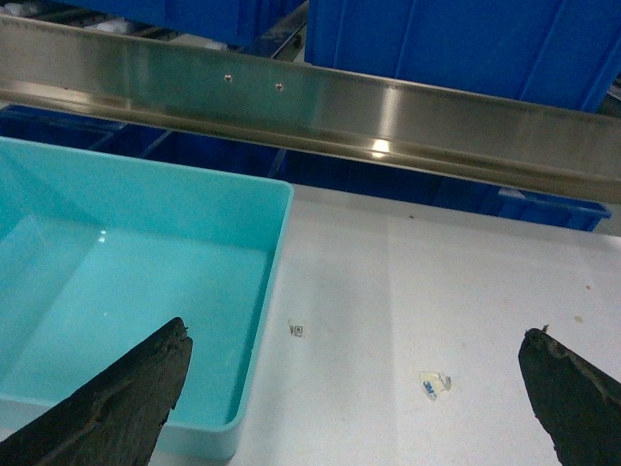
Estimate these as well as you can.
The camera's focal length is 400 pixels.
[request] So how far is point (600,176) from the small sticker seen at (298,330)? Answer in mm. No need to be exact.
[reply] roughly 397mm
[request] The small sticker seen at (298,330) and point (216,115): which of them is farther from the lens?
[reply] point (216,115)
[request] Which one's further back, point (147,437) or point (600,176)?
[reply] point (600,176)
